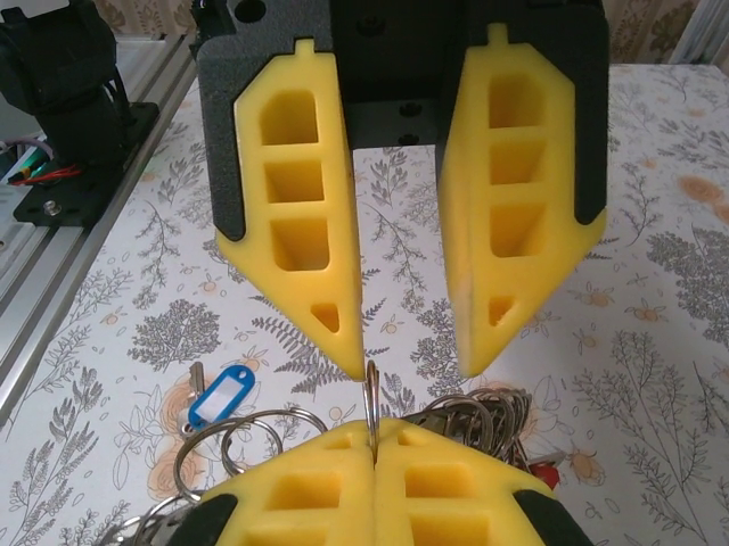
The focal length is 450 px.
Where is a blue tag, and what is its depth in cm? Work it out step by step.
Position in the image: (234, 383)
Opposite edges: (193, 427), (248, 370)
Apparent size = sqrt((248 - 193)^2 + (427 - 370)^2) = 79 px
Actual size: about 4.8 cm
Distance = focal length * actual size / apparent size = 450 * 4.8 / 79 = 27.3 cm
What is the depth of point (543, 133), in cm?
8.4
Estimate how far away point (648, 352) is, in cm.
30.9
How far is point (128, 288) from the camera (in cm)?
34.3
